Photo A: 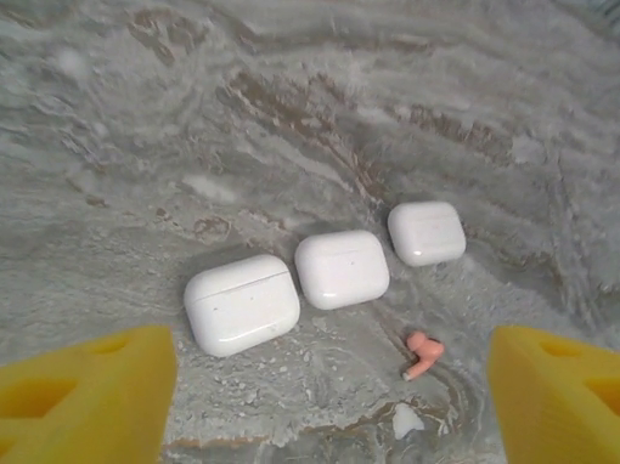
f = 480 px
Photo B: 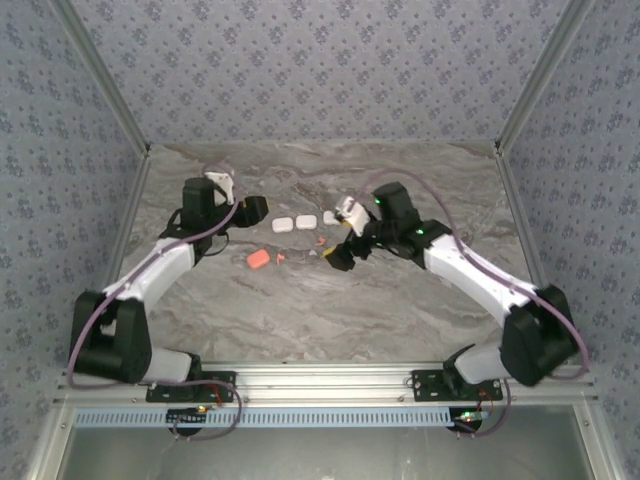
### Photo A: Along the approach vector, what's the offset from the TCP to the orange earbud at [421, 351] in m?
0.148

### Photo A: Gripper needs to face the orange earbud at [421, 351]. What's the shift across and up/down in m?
0.061 right / 0.157 down

